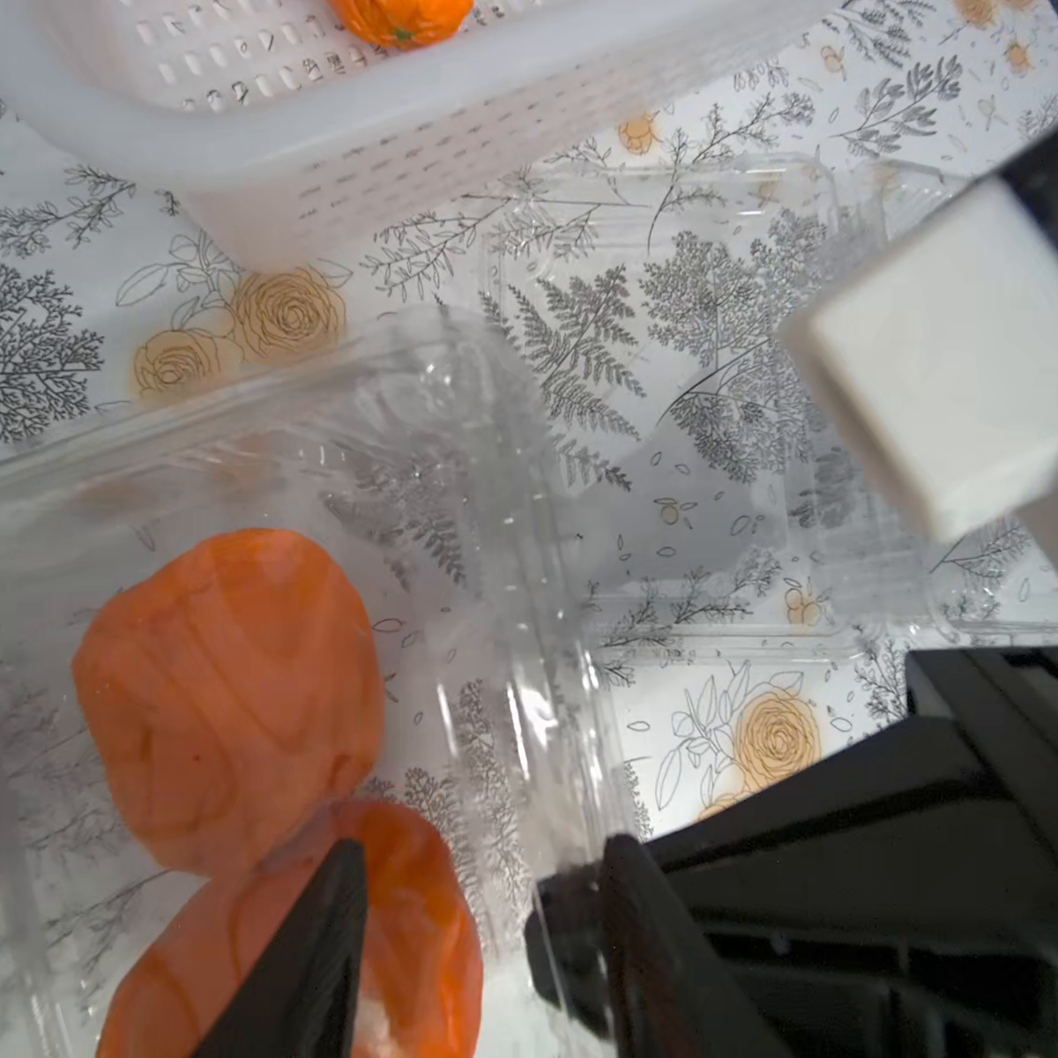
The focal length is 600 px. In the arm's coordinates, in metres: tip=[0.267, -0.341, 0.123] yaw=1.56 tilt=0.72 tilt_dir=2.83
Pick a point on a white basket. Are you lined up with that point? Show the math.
White basket: at (371, 130)
Going straight down, the gripper lands at: (395, 760)
Gap right in the picture ≈ -0.021 m
Gap up in the picture ≈ 0.124 m
Picture right, in the arm's axes = (cos(yaw), sin(yaw)) = (cos(1.56), sin(1.56)) = (0.011, 1.000)
Picture up, in the arm's axes = (-sin(yaw), cos(yaw)) = (-1.000, 0.011)
Move = gap right × picture right + gap up × picture up = -0.021 × (0.011, 1.000) + 0.124 × (-1.000, 0.011) = (-0.124, -0.020) m
Goal = tip + move = (0.267, -0.341) + (-0.124, -0.020) = (0.143, -0.361) m
Distance to move = √((-0.124)² + (-0.020)²) = 0.126 m
Lined up (within 0.02 m)? 0.126 ≥ 0.02, so no
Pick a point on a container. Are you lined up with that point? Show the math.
Container: at (383, 450)
Going straight down, the gripper lands at: (395, 760)
Gap right in the picture ≈ -0.008 m
Gap up in the picture ≈ 0.098 m
Picture right, in the arm's axes = (cos(yaw), sin(yaw)) = (cos(1.56), sin(1.56)) = (0.011, 1.000)
Picture up, in the arm's axes = (-sin(yaw), cos(yaw)) = (-1.000, 0.011)
Move = gap right × picture right + gap up × picture up = -0.008 × (0.011, 1.000) + 0.098 × (-1.000, 0.011) = (-0.098, -0.007) m
Goal = tip + move = (0.267, -0.341) + (-0.098, -0.007) = (0.169, -0.348) m
Distance to move = √((-0.098)² + (-0.007)²) = 0.098 m
Lined up (within 0.02 m)? 0.098 ≥ 0.02, so no
